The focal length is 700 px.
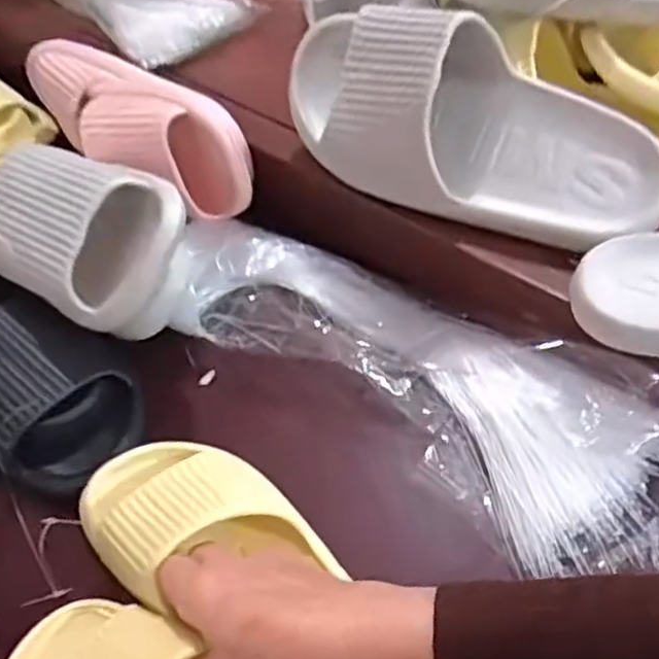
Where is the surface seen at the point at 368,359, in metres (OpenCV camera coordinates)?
(0.030, 0.024, 0.524)

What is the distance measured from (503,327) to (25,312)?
350 mm

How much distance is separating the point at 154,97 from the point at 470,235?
0.878 ft

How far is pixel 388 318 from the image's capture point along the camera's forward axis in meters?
0.54

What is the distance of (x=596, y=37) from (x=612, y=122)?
85mm

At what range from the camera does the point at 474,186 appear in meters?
0.50

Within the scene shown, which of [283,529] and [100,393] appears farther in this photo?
[100,393]

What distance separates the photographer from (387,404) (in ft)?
1.65

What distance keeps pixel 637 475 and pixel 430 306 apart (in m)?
0.20

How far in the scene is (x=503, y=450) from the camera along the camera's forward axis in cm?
45.4

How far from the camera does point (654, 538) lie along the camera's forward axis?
404 mm

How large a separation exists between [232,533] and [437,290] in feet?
0.79

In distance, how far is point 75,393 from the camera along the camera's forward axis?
1.693 feet

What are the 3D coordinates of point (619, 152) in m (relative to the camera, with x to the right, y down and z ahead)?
(0.195, -0.116, 0.472)

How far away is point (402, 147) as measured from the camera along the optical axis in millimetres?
493

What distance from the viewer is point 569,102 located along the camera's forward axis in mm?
490

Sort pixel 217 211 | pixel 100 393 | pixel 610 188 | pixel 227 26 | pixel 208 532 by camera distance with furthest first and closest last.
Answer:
pixel 227 26 → pixel 217 211 → pixel 100 393 → pixel 610 188 → pixel 208 532

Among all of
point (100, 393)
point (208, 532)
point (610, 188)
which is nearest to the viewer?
point (208, 532)

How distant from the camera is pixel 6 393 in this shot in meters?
0.52

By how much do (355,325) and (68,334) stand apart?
0.703 feet

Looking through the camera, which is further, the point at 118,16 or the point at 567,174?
the point at 118,16

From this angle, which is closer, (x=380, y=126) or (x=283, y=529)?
(x=283, y=529)

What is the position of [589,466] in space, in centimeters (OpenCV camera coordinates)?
(16.8, 8.8, 42.8)
